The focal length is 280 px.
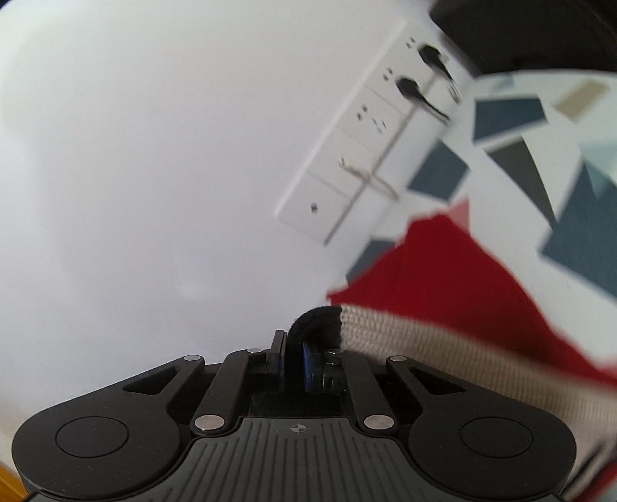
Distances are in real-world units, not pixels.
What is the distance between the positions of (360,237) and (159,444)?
458mm

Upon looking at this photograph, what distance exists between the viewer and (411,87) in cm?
36.4

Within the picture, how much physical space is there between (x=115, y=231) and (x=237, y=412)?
1.632ft

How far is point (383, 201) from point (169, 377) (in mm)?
441

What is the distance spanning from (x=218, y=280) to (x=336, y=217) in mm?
228

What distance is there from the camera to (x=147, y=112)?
0.365 metres

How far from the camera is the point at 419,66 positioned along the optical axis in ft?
1.166

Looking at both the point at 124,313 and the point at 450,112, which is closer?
the point at 450,112

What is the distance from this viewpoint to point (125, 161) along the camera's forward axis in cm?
39.2

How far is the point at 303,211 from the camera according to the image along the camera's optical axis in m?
0.450

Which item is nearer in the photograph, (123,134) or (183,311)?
(123,134)

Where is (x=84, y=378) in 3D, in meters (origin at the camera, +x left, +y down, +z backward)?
(0.574, 0.299, -0.578)

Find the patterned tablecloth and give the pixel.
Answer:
(571,231)

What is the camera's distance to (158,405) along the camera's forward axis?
58 mm

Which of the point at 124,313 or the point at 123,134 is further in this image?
the point at 124,313

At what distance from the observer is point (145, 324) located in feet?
1.698

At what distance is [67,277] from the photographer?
1.507ft

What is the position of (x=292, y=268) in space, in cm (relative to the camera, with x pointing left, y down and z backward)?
(0.8, 0.2, -48.9)
